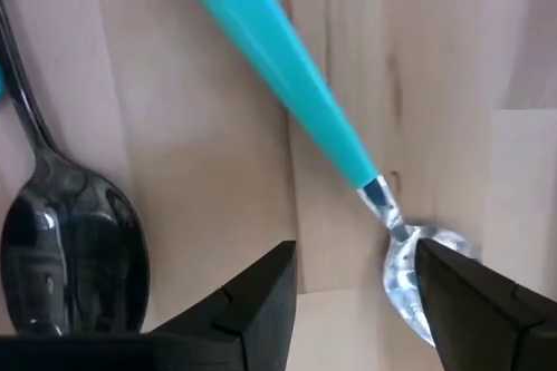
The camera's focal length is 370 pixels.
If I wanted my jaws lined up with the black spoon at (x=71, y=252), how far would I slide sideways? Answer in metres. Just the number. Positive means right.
-0.090

